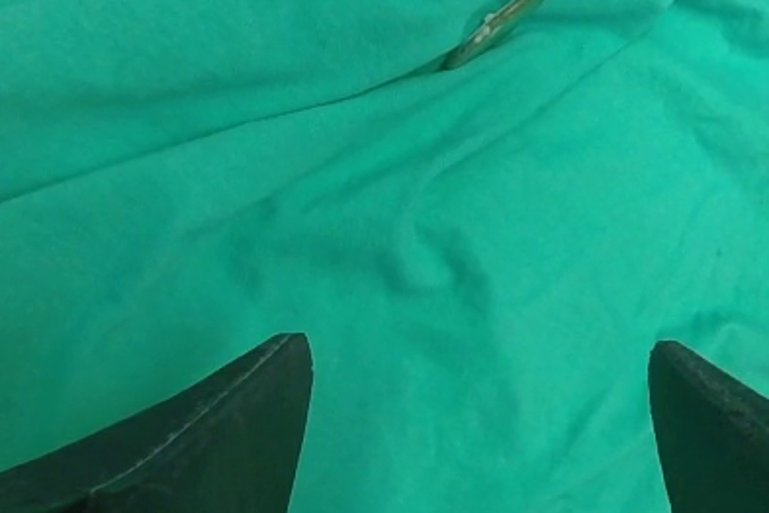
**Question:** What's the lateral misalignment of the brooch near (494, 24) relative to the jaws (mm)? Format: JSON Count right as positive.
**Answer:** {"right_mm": 4}

